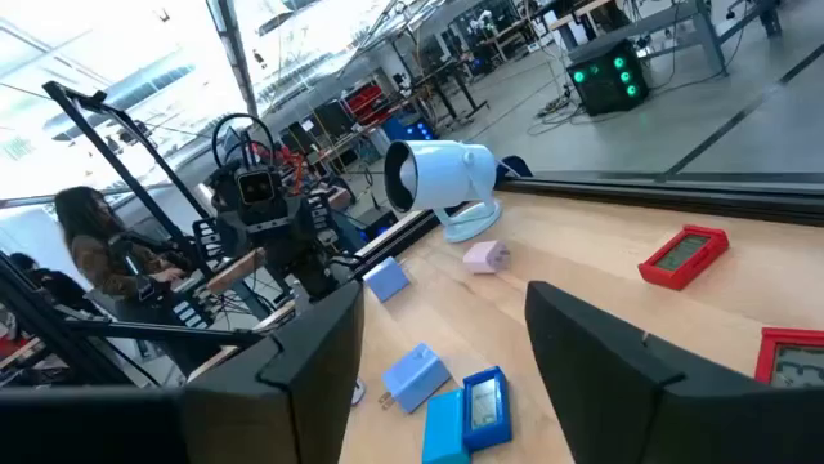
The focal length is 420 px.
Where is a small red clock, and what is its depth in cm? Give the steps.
Position in the image: (674, 266)
Opposite edges: (652, 283), (717, 229)
Size in pixels = √((717 - 652)² + (283 - 229)²) = 85 px
Actual size ≈ 6.6 cm
Depth = focal length · actual size / size in pixels = 420 · 6.6 / 85 = 32.6 cm
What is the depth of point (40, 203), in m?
3.811
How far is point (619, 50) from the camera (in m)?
3.140
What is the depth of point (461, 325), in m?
0.463
